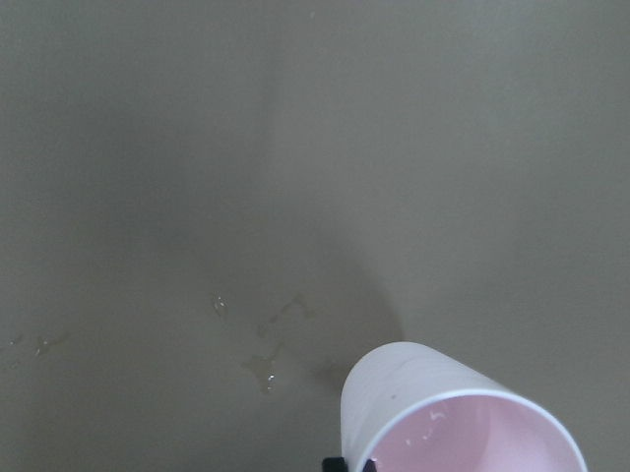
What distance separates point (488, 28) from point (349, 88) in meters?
0.083

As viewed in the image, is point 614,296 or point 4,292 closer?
point 4,292

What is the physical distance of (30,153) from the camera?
229 millimetres

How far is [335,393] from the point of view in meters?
0.236

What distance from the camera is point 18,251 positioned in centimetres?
22.8

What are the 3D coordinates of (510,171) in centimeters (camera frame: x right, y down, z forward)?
(10.5, -3.6, 24.6)

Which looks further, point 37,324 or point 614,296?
point 614,296

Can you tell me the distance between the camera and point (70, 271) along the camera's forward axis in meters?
0.229

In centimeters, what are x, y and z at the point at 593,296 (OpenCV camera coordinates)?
(15.0, 3.1, 24.8)

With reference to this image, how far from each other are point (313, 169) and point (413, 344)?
0.105 meters

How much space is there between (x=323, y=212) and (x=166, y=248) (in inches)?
3.22

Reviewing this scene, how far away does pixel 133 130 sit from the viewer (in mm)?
233

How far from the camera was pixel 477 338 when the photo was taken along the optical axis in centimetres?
24.2

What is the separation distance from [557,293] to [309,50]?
0.607 feet

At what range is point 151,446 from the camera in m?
0.230

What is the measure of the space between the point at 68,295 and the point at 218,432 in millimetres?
102

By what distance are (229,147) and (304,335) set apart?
0.105 meters

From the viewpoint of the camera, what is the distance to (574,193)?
0.814 ft

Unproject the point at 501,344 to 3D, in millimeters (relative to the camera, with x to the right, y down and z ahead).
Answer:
(99, 56, 243)

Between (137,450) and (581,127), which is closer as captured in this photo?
(137,450)

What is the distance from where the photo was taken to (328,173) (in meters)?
0.239
